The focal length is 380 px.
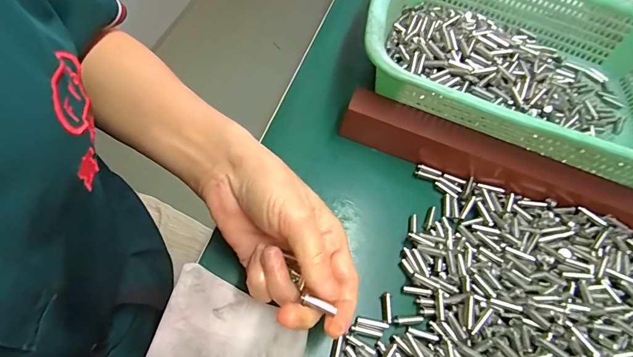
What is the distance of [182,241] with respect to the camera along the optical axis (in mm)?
432

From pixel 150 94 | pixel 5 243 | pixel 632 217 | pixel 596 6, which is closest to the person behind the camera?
pixel 5 243

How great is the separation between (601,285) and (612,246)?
0.134ft

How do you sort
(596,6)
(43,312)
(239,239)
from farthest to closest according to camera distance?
1. (596,6)
2. (239,239)
3. (43,312)

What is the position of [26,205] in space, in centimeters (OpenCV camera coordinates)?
(-11.6, 1.1, 15.0)

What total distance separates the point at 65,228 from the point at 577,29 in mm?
494

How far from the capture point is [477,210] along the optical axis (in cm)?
31.1

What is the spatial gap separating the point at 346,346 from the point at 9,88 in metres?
0.221

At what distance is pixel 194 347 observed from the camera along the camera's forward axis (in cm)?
22.7

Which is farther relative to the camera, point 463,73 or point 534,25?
point 534,25

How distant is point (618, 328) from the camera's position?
0.259m

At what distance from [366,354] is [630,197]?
251 mm

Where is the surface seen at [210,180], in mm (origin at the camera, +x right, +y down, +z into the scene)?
(-66, 1, 234)

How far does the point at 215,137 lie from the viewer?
24.3 cm

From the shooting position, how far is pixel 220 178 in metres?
0.231

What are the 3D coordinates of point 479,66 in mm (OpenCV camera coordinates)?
(143, -99, 331)

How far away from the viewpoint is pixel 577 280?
0.910ft

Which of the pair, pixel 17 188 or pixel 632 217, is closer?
pixel 17 188

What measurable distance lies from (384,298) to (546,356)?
0.107 metres

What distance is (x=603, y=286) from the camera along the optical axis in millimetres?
277

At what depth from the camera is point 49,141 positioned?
0.158 m

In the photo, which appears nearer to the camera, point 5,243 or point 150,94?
point 5,243

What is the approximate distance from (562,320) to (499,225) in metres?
0.077
